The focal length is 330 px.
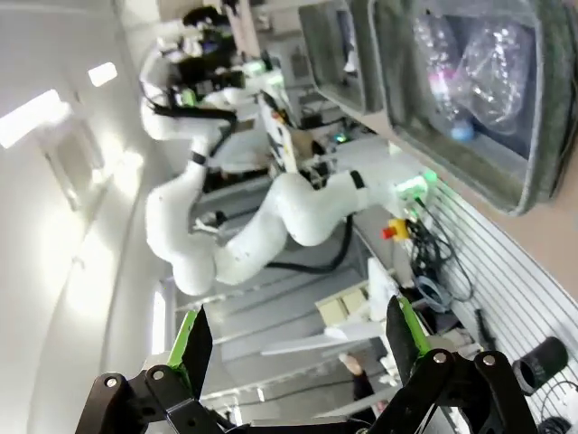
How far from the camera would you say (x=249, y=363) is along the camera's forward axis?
3425 mm

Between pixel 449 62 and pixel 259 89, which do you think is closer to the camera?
pixel 449 62

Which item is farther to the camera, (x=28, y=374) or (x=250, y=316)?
(x=250, y=316)

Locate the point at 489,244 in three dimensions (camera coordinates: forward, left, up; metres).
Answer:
(0.627, -0.445, -0.042)

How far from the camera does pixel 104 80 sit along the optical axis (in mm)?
3655

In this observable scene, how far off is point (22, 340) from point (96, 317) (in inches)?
33.03

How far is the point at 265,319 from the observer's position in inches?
146.57

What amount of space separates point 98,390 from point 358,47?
1.797 feet

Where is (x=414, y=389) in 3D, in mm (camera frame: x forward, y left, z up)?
(82, -37, -47)

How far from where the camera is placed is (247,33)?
6.560 feet

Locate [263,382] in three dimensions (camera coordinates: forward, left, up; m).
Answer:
(3.139, 0.243, -1.624)

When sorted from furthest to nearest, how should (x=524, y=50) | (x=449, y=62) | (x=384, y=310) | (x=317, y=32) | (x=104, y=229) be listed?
(x=104, y=229)
(x=384, y=310)
(x=317, y=32)
(x=449, y=62)
(x=524, y=50)

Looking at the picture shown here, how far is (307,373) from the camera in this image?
3219mm

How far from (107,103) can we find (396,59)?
4.226 metres

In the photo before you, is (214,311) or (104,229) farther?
(214,311)

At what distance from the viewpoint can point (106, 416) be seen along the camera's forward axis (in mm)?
71

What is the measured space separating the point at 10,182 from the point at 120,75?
353.9cm

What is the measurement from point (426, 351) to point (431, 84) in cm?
38.3

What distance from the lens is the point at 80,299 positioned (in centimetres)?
203.0

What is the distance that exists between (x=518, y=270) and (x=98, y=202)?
10.580 ft

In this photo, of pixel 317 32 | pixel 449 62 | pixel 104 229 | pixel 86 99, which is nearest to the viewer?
pixel 449 62

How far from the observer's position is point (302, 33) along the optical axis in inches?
27.16

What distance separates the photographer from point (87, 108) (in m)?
3.000
